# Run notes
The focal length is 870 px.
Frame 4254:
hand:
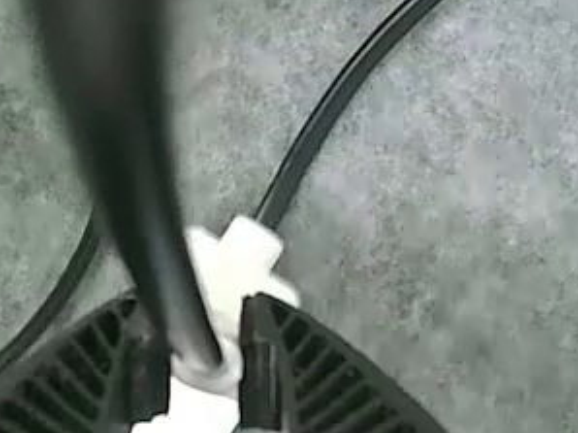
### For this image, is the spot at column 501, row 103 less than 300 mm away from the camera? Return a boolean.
true

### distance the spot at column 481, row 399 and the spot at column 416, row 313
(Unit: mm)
Estimated: 23 mm.

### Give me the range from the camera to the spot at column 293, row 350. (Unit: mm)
Roughly 116 mm.

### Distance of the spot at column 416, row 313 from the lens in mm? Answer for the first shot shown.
Estimated at 185 mm.

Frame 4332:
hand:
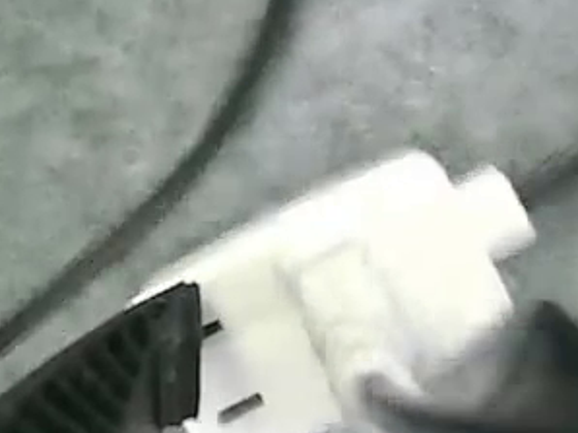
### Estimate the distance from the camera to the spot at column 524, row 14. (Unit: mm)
127 mm.

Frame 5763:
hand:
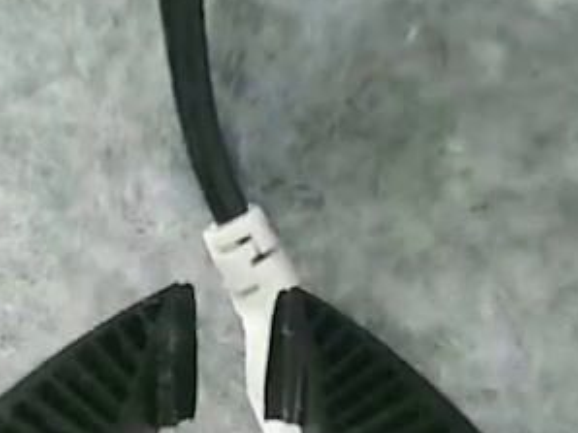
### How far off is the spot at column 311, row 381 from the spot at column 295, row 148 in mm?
The distance is about 34 mm.

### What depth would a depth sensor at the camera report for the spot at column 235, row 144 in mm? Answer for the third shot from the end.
It's 180 mm away.

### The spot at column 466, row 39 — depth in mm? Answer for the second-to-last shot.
I'd say 129 mm.

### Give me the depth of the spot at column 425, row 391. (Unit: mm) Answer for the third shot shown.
Approximately 106 mm.

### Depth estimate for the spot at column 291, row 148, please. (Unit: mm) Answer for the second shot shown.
It's roughly 134 mm from the lens.

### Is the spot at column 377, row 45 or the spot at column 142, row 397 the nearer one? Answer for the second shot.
That's the spot at column 142, row 397.

